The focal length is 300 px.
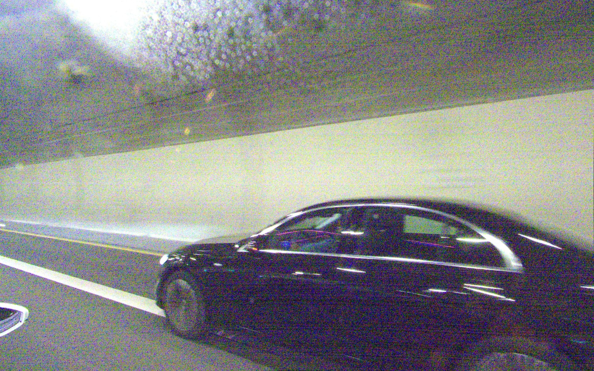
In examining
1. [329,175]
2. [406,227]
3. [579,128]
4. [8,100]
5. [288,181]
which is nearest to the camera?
[406,227]

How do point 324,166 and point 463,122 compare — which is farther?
point 324,166

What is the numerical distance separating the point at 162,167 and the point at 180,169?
944 millimetres

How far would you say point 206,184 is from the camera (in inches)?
372

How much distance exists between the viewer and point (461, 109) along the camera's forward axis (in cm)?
558

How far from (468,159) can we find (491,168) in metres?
0.40

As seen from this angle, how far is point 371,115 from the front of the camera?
6.41m

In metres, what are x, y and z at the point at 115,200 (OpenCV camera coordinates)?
(-7.28, 0.37, 12.15)

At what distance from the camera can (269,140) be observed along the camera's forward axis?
26.0 feet

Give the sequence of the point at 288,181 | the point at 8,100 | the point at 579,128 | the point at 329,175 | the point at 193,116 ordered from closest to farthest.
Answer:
1. the point at 579,128
2. the point at 329,175
3. the point at 288,181
4. the point at 193,116
5. the point at 8,100

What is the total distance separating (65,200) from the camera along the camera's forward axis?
14475mm

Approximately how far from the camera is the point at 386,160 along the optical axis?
255 inches

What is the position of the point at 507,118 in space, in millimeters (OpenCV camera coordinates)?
(3638, -1212, 5269)

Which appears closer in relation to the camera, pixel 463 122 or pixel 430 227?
pixel 430 227

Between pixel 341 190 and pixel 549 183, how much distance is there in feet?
12.4

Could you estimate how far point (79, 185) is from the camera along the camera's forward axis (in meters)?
13.7

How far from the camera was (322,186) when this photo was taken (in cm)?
734

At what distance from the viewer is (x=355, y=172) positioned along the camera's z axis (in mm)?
6863

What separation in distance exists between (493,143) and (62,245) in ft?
36.8

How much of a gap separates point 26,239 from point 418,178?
485 inches

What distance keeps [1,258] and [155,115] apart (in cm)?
522

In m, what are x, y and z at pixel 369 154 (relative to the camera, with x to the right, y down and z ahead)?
(1.57, -0.77, 6.64)

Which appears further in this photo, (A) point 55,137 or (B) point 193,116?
(A) point 55,137
